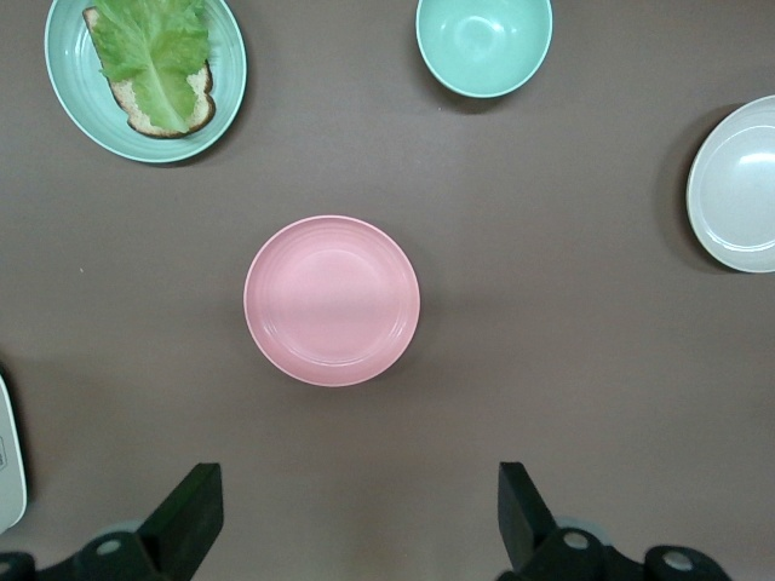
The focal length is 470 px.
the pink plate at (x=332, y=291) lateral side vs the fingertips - left
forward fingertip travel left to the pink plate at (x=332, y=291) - 39.3 cm
